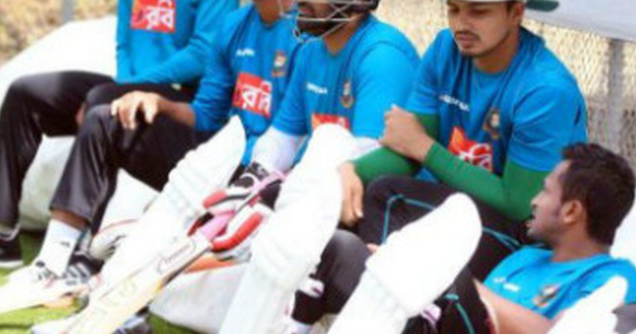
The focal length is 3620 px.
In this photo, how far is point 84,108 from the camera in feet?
37.0

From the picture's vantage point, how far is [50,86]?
1173cm

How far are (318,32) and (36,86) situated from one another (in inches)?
105

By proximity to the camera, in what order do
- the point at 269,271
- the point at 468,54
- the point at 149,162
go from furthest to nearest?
the point at 149,162, the point at 468,54, the point at 269,271

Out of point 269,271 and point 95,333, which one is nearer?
point 269,271

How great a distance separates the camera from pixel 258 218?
28.5 ft

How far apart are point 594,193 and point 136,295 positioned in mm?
1623

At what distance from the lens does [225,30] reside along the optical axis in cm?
1058

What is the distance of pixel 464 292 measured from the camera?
22.3ft

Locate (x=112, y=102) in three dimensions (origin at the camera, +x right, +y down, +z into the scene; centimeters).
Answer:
(-62, -19, 1087)

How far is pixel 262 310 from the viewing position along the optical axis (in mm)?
7117

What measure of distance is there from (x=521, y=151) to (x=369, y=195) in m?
0.39

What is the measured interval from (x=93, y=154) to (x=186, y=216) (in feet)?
5.77

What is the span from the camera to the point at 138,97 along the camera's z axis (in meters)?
10.5

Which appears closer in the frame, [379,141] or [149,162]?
[379,141]

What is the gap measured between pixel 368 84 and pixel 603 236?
151 centimetres

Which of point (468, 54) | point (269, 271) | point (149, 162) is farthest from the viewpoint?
point (149, 162)

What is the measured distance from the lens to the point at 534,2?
8.69 metres

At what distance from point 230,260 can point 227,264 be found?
44 centimetres

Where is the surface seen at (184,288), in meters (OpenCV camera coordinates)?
(-0.38, 0.34, 10.20)

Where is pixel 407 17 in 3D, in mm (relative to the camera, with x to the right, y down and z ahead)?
(303, -509, 12336)

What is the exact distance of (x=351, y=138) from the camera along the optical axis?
863 centimetres

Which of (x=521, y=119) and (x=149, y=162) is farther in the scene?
(x=149, y=162)
